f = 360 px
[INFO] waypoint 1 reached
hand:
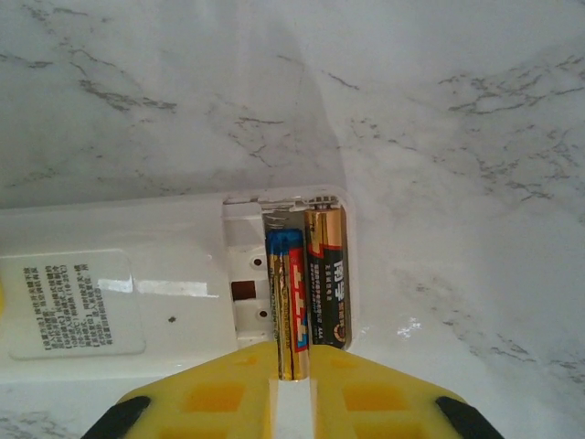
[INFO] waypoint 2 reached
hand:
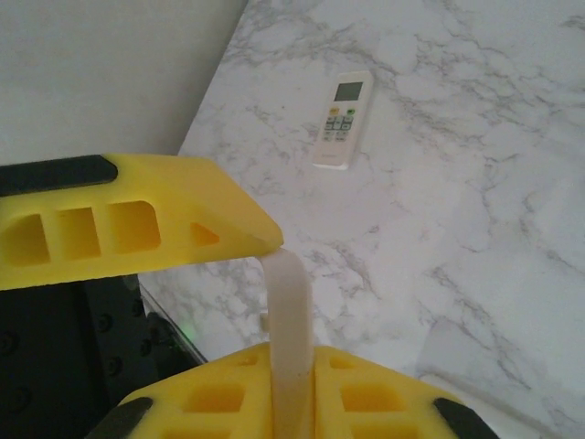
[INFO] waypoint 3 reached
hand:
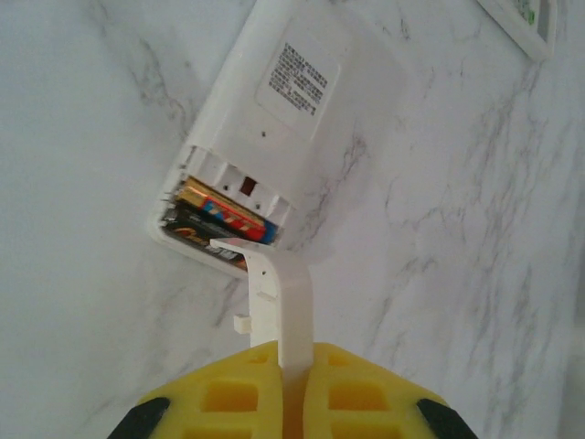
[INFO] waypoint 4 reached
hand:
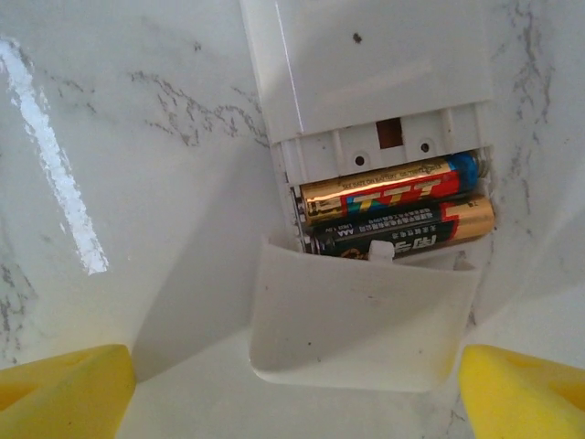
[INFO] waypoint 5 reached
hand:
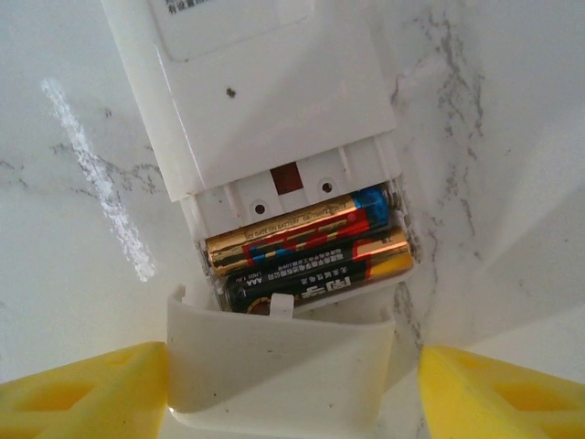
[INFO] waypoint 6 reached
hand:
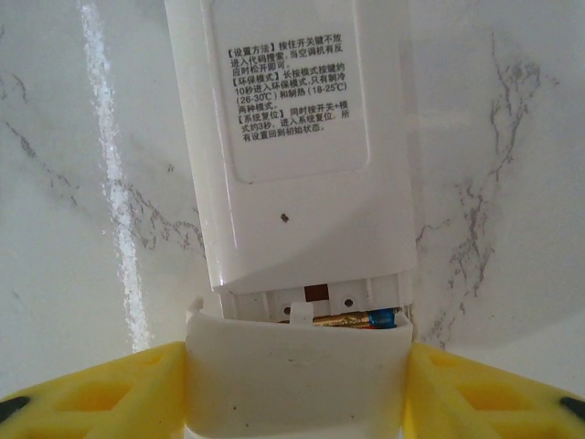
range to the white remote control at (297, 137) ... 3.3in
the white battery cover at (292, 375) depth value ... 3.1in
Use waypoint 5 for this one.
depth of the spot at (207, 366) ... 3.2in
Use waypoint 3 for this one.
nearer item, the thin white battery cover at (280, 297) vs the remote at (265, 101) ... The thin white battery cover
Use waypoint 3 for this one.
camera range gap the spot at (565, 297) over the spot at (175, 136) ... 11.7in
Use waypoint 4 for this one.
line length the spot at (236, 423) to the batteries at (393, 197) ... 2.9in
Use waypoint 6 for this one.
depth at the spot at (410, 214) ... 3.5in
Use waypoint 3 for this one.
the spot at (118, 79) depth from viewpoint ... 4.9in
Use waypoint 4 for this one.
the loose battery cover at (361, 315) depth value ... 3.1in
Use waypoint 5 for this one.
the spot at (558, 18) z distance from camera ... 3.5in
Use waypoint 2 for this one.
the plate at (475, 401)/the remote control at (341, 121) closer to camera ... The plate
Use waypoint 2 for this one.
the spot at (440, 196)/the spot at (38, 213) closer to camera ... The spot at (38, 213)
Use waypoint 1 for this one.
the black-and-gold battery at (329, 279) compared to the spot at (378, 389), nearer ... The spot at (378, 389)
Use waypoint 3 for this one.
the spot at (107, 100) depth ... 4.8in
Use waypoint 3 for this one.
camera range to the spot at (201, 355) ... 5.8in
